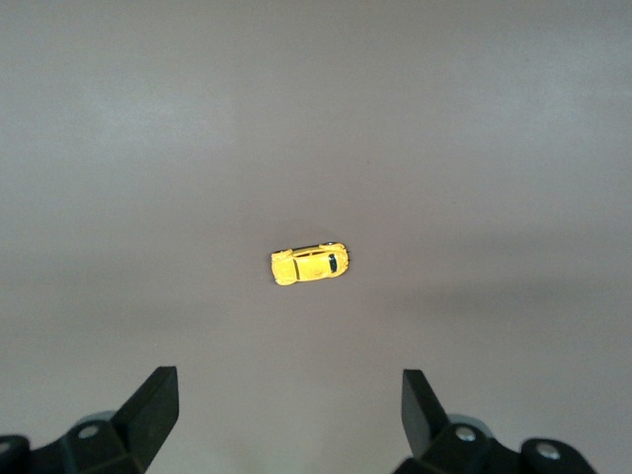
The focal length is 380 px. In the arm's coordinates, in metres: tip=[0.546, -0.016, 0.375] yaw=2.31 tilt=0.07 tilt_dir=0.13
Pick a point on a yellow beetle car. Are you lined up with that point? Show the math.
Yellow beetle car: pixel (326, 261)
Spot straight below the gripper: (319, 234)
Gap right in the image ≈ 0.011 m
Gap up in the image ≈ -0.029 m
Image right, in the arm's axes = (cos(yaw), sin(yaw)) = (cos(2.31), sin(2.31)) = (-0.674, 0.739)
Image up, in the arm's axes = (-sin(yaw), cos(yaw)) = (-0.739, -0.674)
Move = gap right × image right + gap up × image up = 0.011 × (-0.674, 0.739) + (-0.029) × (-0.739, -0.674) = (0.014, 0.028) m
Goal = tip + move = (0.546, -0.016) + (0.014, 0.028) = (0.560, 0.012) m
Length of the move = √(0.014² + 0.028²) = 0.031 m
Lined up (within 0.02 m)? 0.031 ≥ 0.02, so no
